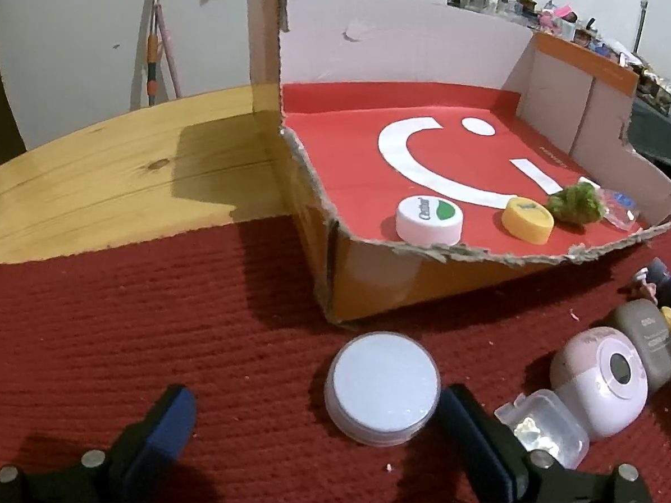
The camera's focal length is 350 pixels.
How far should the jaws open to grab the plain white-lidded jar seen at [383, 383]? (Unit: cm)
3.8
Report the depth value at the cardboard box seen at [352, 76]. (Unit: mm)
242
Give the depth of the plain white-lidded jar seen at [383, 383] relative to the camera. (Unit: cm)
10.9
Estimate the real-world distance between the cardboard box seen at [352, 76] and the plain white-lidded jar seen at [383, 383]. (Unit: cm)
24.7
